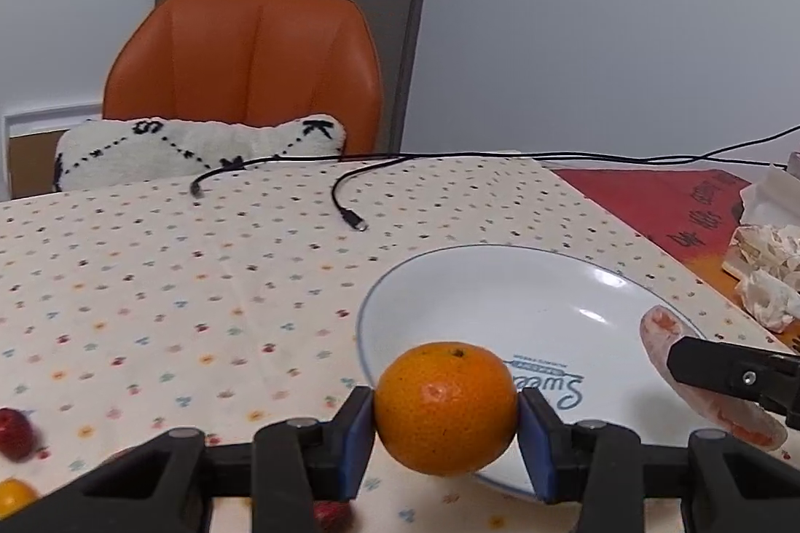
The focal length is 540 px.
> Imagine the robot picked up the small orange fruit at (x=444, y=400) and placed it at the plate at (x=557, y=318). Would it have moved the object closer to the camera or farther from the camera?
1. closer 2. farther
2
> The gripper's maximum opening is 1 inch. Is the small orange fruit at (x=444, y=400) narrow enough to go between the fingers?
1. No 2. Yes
1
